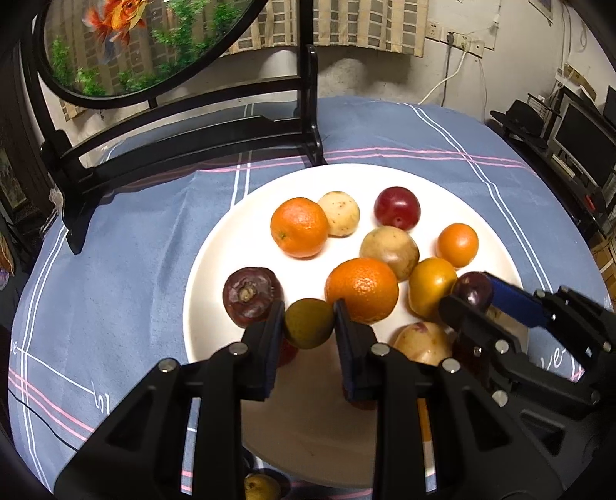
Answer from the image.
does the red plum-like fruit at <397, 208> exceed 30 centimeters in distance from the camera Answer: no
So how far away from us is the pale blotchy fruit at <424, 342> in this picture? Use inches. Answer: 4.5 inches
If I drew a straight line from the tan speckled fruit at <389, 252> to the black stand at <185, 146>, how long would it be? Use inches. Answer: 9.7 inches
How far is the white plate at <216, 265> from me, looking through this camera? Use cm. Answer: 16.4 centimeters
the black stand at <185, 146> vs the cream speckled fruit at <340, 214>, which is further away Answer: the black stand
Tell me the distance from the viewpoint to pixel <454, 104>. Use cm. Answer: 78.3 centimeters
